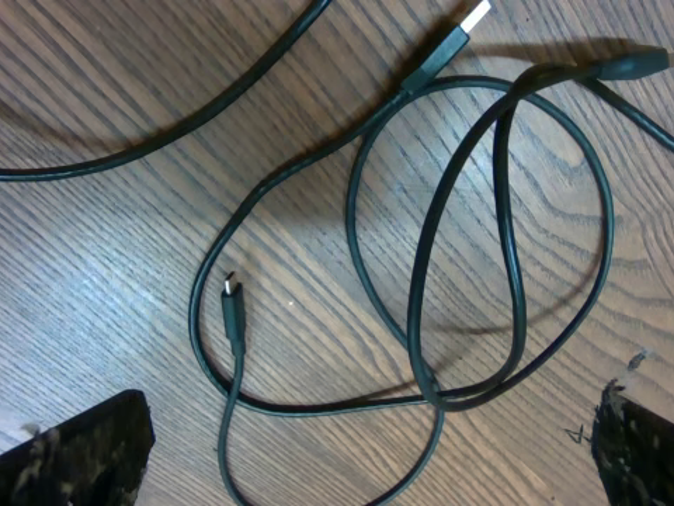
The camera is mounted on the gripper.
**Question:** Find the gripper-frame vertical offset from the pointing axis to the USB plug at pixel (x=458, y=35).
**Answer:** Up: 71 mm.

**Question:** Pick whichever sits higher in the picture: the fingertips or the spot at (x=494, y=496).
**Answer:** The fingertips.

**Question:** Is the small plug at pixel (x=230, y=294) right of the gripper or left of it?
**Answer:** left

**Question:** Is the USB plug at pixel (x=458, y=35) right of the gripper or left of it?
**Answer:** right

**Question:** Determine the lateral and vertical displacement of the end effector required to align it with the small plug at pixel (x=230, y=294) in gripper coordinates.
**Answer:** Left: 62 mm, down: 31 mm.

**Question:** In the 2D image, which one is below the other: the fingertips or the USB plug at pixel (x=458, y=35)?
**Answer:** The fingertips.

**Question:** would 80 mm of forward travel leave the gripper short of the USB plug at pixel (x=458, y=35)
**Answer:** Yes.

